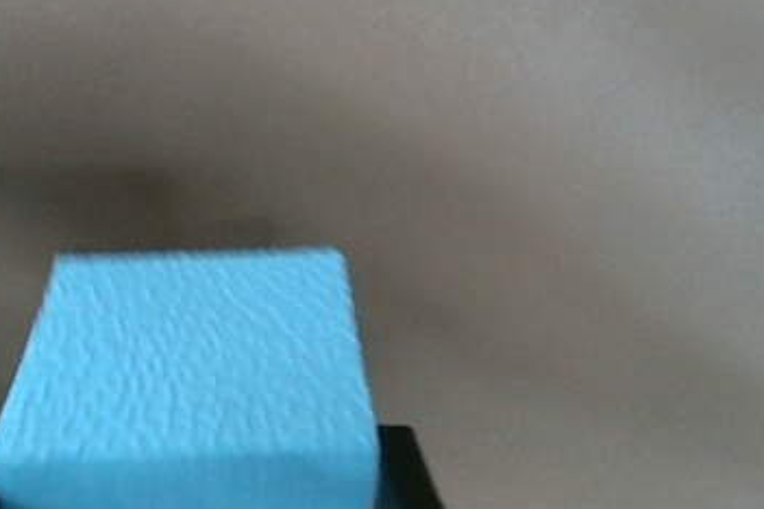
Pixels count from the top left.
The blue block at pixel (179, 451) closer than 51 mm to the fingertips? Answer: Yes.
